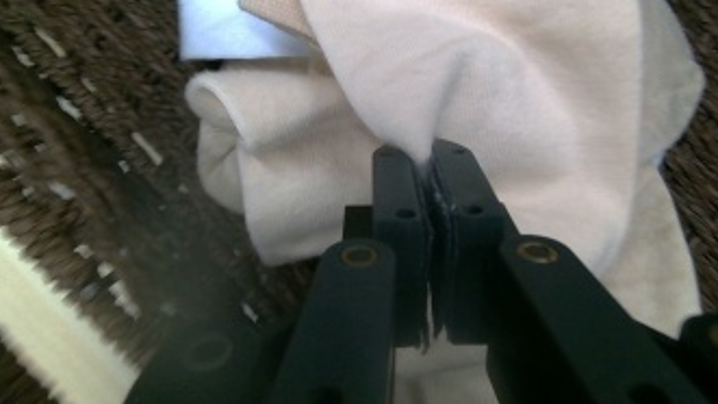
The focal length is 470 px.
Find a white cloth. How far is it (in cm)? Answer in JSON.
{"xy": [493, 33], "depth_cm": 10.4}
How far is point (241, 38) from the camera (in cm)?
14.9
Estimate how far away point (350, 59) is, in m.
0.101
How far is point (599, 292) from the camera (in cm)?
6.3
